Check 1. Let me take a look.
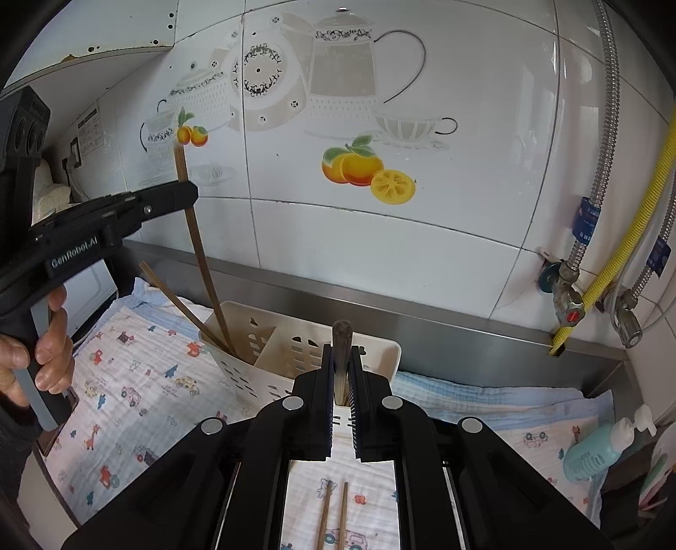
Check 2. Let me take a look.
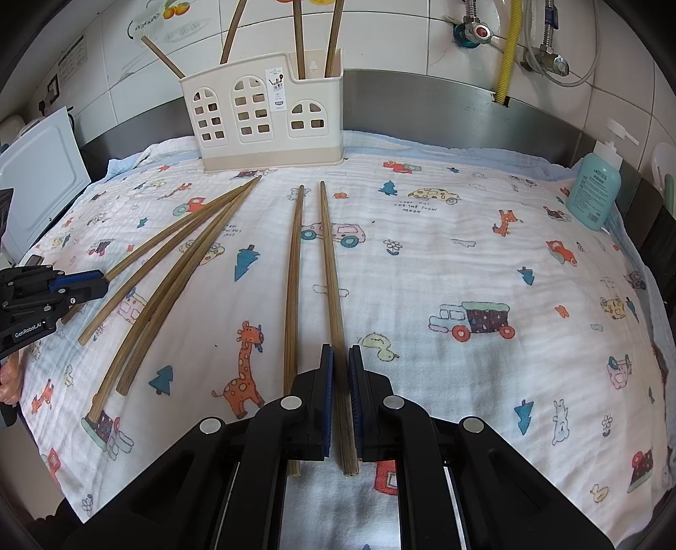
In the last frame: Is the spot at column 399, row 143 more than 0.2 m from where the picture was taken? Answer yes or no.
yes
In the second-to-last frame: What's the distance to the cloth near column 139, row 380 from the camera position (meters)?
Looks like 0.32 m.
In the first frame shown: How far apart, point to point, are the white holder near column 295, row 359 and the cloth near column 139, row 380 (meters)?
Close to 0.29 m.
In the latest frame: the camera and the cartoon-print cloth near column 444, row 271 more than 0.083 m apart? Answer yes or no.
yes
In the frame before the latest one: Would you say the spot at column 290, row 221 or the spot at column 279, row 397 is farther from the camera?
The spot at column 290, row 221 is the more distant one.
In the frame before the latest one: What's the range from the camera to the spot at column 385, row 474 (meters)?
It's 0.25 m away.
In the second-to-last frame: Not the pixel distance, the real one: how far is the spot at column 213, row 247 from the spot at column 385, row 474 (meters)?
roughly 0.41 m
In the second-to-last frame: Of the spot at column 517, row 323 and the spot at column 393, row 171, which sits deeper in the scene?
The spot at column 517, row 323 is the farther one.
